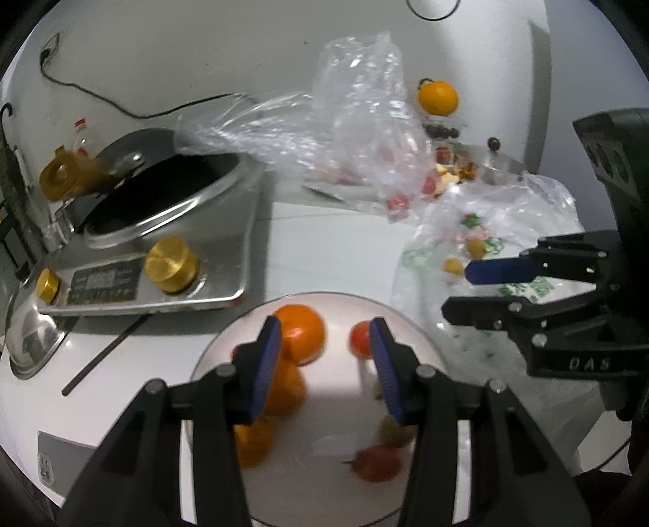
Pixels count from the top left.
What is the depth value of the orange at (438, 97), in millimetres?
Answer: The distance from the camera to the orange at (438, 97) is 416 mm.
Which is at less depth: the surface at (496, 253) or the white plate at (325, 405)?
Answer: In the comparison between the surface at (496, 253) and the white plate at (325, 405), the closer to the camera is the white plate at (325, 405).
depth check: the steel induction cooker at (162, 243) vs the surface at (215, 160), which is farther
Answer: Comparing how far the steel induction cooker at (162, 243) and the surface at (215, 160) are from the camera, the farther is the surface at (215, 160).
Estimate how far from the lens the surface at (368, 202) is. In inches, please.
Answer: The distance between the lens and the surface at (368, 202) is 14 in.
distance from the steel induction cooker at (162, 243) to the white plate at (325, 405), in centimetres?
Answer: The 3D distance between the steel induction cooker at (162, 243) and the white plate at (325, 405) comes to 17 cm.
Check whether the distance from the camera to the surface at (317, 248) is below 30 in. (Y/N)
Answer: Y
